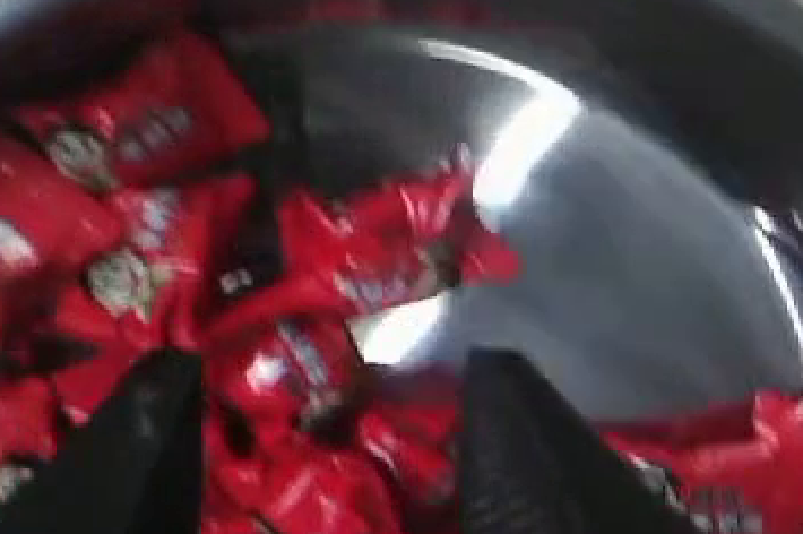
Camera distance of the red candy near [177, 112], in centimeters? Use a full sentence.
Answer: Looking through the camera, the red candy near [177, 112] is about 19.2 centimeters away.
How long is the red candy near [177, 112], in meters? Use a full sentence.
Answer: At full length, the red candy near [177, 112] measures close to 0.034 meters.
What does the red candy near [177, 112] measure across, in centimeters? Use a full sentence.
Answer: The width of the red candy near [177, 112] is 2.0 centimeters.
